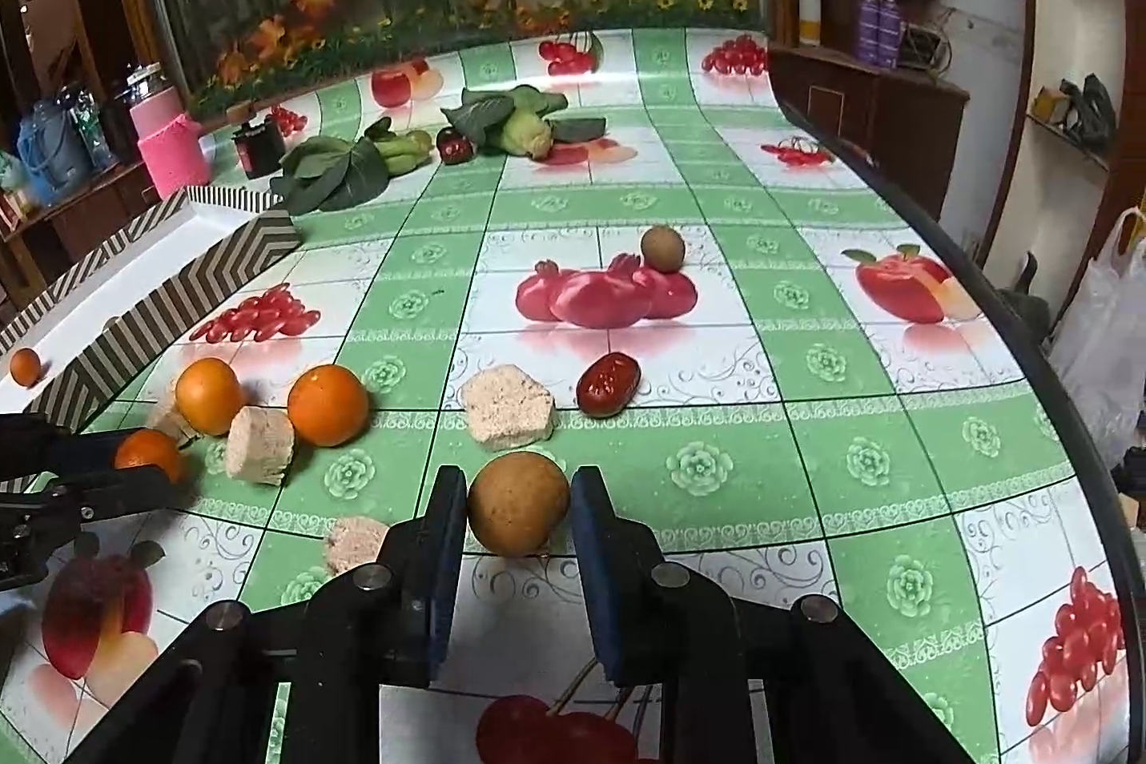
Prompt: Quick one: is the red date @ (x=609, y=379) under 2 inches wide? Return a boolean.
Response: true

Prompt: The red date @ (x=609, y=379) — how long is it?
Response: 3 centimetres

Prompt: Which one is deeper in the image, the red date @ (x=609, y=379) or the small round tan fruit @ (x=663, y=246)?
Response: the small round tan fruit

